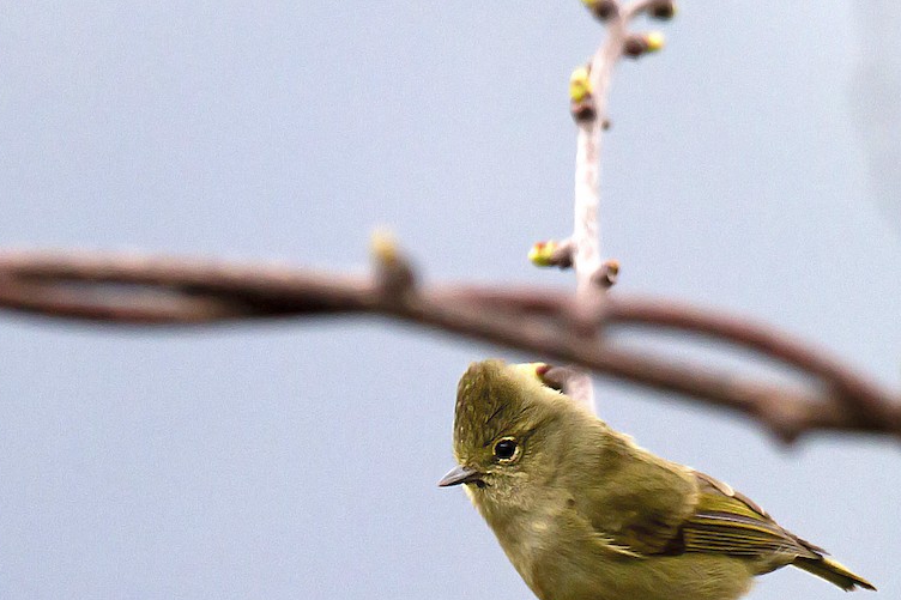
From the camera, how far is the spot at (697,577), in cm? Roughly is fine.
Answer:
41 cm
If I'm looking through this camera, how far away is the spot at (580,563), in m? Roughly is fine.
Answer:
0.40 m
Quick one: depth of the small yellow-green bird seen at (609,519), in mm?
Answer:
401 mm
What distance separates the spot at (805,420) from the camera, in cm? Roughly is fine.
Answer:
19 cm
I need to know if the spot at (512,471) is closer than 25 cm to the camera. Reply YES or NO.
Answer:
NO
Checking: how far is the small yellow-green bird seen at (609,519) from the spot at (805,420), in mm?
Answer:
211 mm
